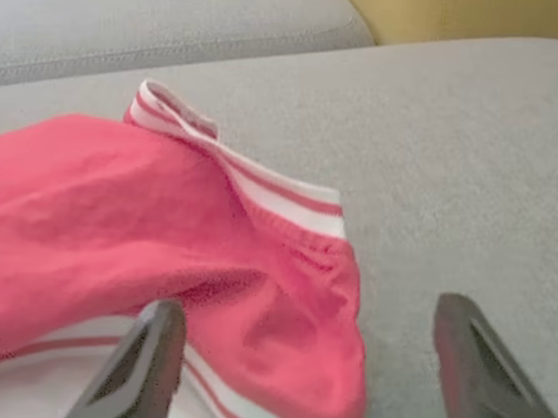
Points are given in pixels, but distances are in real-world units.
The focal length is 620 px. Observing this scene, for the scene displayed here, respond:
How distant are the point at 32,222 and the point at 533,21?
0.596 m

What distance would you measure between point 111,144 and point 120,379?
0.171 meters

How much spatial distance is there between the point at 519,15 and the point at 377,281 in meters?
0.510

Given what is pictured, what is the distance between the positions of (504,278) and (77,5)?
66.3 cm

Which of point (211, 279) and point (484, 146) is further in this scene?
point (484, 146)

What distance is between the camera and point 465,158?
320mm

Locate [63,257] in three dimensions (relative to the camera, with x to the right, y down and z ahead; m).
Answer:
(-0.067, 0.015, 0.194)

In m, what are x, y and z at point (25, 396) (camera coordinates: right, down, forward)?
(-0.083, 0.062, 0.202)

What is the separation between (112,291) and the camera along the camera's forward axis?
18.1 cm

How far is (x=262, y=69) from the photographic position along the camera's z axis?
462 millimetres

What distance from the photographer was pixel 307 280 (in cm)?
19.0

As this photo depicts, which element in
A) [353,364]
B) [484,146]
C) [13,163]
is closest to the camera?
[353,364]

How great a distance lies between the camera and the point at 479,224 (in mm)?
271

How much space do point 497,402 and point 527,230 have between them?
0.204 m

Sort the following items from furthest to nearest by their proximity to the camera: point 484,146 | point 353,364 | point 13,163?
point 484,146 > point 13,163 > point 353,364

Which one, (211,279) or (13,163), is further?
(13,163)

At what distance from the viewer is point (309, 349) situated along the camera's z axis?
17.9cm

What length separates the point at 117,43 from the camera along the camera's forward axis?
69.2cm

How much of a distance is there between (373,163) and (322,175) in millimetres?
28

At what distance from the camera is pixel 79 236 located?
211 millimetres

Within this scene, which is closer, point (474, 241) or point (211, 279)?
point (211, 279)

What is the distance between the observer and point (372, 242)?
0.262m

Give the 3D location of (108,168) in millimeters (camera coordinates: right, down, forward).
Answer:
(-63, -14, 235)
